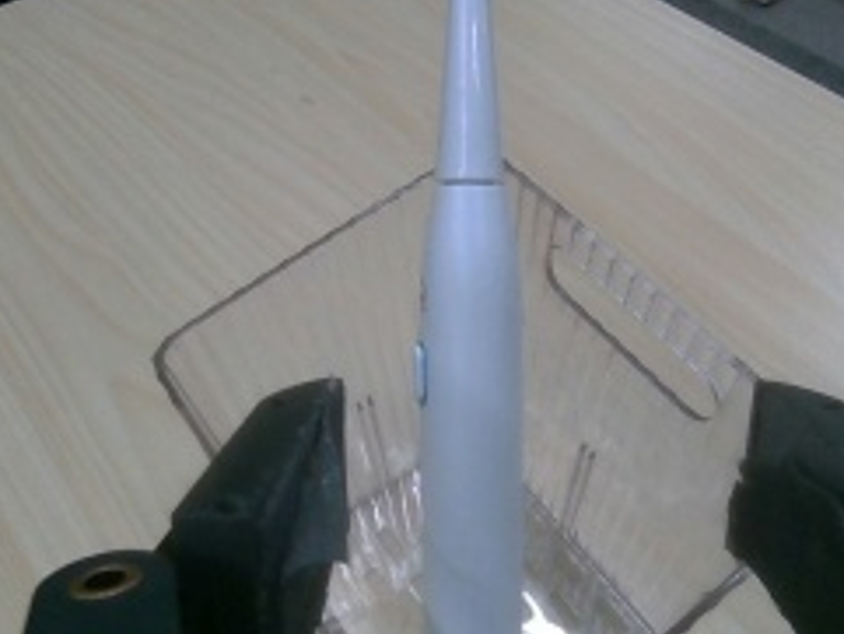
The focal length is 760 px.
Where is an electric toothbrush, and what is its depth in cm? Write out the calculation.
Location: (471, 488)
Edges: (418, 376), (520, 376)
Size in pixels = 520 - 418 = 102 px
Physical size ≈ 2.0 cm
Depth = focal length * physical size / size in pixels = 760 * 2.0 / 102 = 14.9 cm
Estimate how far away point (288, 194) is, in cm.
33.3
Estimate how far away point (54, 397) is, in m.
0.274
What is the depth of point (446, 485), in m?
0.152
